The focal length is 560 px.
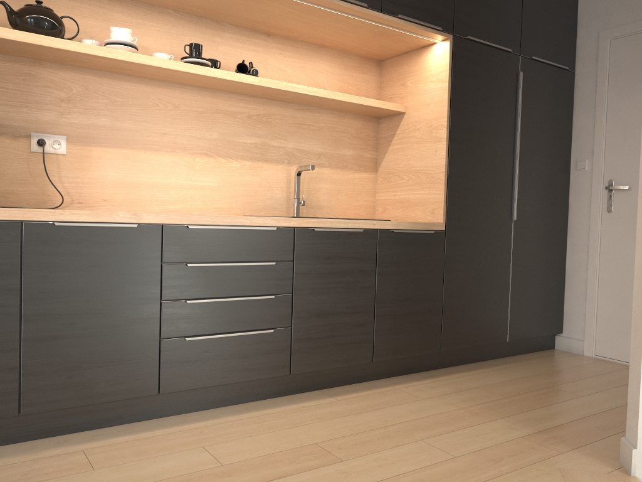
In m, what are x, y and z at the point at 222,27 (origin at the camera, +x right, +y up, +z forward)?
(-0.53, 1.13, 2.96)

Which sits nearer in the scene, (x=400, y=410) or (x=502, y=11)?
(x=400, y=410)

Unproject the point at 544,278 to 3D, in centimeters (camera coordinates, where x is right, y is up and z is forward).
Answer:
(148, -25, 369)

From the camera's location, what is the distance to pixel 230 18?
2894 mm

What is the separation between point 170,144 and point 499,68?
198cm

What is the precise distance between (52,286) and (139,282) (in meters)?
0.31

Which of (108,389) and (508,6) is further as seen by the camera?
(508,6)

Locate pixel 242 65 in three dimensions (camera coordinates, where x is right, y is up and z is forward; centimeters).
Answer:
(-41, 91, 288)

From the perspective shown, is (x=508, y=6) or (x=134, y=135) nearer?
(x=134, y=135)

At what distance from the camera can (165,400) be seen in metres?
2.32

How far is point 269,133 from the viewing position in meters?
3.15

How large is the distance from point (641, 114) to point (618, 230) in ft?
2.38

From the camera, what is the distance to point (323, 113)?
3347 mm

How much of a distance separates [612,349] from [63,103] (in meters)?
3.47

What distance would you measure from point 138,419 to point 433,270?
67.0 inches

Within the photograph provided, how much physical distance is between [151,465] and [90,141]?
1.52 m

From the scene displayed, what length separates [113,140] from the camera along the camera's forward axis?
2675 millimetres

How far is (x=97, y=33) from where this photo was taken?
2611 millimetres

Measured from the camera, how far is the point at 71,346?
206cm

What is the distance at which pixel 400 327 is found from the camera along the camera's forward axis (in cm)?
298

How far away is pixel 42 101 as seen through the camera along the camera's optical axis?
98.1 inches

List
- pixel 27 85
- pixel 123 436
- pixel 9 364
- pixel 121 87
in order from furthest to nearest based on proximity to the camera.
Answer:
pixel 121 87 → pixel 27 85 → pixel 123 436 → pixel 9 364

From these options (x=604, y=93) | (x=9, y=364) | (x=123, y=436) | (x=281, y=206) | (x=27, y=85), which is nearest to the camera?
(x=9, y=364)
